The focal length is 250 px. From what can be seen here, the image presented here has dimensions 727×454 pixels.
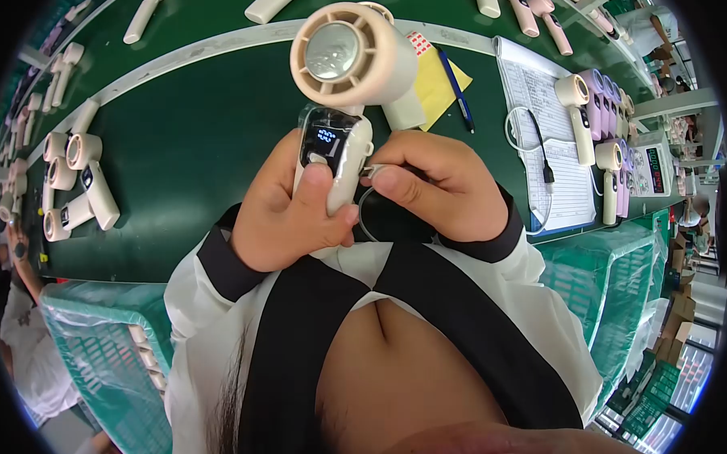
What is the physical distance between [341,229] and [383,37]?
108 mm

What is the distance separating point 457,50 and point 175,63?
0.407 metres

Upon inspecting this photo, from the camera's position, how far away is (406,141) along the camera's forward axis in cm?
14.2

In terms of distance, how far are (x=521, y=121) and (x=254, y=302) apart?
403 millimetres

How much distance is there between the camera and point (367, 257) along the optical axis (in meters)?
0.215

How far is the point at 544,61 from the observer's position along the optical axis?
275mm

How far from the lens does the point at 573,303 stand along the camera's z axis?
1.151ft

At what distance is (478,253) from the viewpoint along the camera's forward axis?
0.659 ft

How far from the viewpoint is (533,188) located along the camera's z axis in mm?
298

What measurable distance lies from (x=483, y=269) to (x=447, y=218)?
8.4 cm

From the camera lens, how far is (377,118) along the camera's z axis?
0.258 metres

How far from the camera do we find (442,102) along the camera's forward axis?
0.273 meters

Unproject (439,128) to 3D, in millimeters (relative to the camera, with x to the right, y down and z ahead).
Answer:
(93, -120, 275)

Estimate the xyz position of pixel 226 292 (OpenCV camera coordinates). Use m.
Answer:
(-0.114, 0.055, 0.179)

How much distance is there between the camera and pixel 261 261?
159 millimetres

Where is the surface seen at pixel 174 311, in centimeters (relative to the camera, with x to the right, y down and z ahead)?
(-20.4, 9.2, 19.8)
